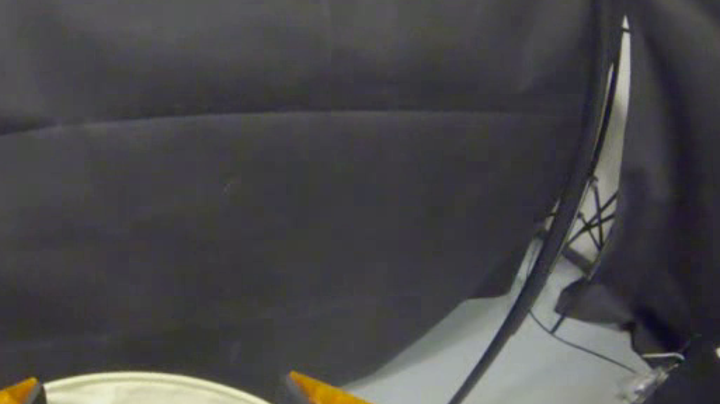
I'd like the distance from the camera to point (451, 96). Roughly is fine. 61 cm
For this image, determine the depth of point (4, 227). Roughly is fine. 39 cm
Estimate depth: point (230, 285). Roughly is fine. 58 cm
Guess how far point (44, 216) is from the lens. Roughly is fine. 41 cm
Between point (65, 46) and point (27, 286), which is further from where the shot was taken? Point (27, 286)
